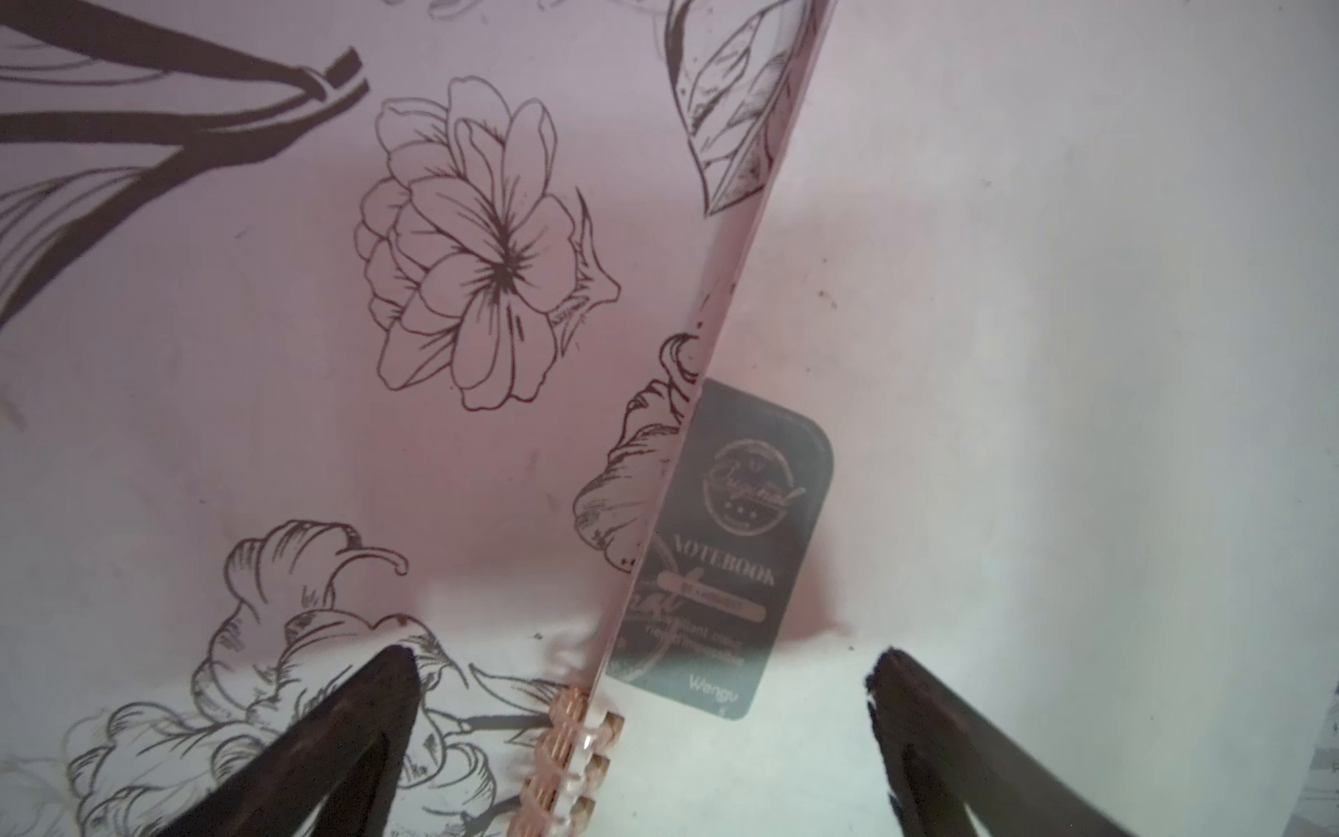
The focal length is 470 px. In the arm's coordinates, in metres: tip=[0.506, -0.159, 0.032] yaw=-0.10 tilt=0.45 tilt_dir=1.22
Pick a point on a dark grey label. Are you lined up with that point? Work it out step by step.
Dark grey label: at (718, 570)
Where the gripper would land: (644, 655)
Error right in the picture ~ 0.016 m
Error up in the picture ~ 0.017 m
Picture right, in the arm's axes = (cos(yaw), sin(yaw)) = (cos(-0.10), sin(-0.10)) = (0.995, -0.100)
Picture up, in the arm's axes = (-sin(yaw), cos(yaw)) = (0.100, 0.995)
Move = error right * picture right + error up * picture up = 0.016 * (0.995, -0.100) + 0.017 * (0.100, 0.995) = (0.018, 0.015) m
Goal = tip + move = (0.506, -0.159) + (0.018, 0.015) = (0.524, -0.144) m
Distance to move = sqrt(0.018**2 + 0.015**2) = 0.023 m
Lined up (within 0.02 m)? 0.023 >= 0.02, so no
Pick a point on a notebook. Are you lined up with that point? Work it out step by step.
Notebook: at (374, 236)
Where the gripper would land: (644, 655)
Error right in the picture ~ -0.055 m
Error up in the picture ~ 0.084 m
Picture right, in the arm's axes = (cos(yaw), sin(yaw)) = (cos(-0.10), sin(-0.10)) = (0.995, -0.100)
Picture up, in the arm's axes = (-sin(yaw), cos(yaw)) = (0.100, 0.995)
Move = error right * picture right + error up * picture up = -0.055 * (0.995, -0.100) + 0.084 * (0.100, 0.995) = (-0.046, 0.089) m
Goal = tip + move = (0.506, -0.159) + (-0.046, 0.089) = (0.460, -0.070) m
Distance to move = sqrt((-0.046)**2 + 0.089**2) = 0.100 m
Lined up (within 0.02 m)? 0.100 >= 0.02, so no
